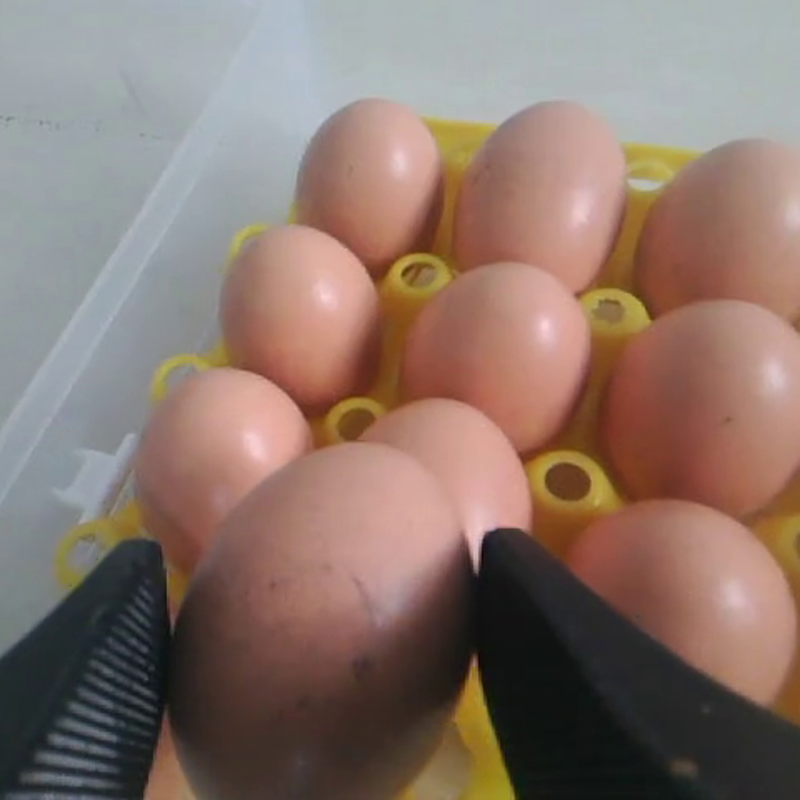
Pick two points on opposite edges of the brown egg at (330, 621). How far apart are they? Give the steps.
Real size ≈ 3.9 cm
Endpoints: (177, 621), (470, 621)
Apparent size = 470 - 177 = 293 px
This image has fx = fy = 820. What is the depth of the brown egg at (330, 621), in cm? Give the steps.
Distance from the camera = focal length * real size / apparent size = 820 * 3.9 / 293 = 10.9 cm
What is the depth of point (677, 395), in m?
0.148
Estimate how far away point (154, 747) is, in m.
0.109
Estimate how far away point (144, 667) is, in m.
0.104
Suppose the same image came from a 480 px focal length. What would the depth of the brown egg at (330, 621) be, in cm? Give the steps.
Distance from the camera = focal length * real size / apparent size = 480 * 3.9 / 293 = 6.4 cm
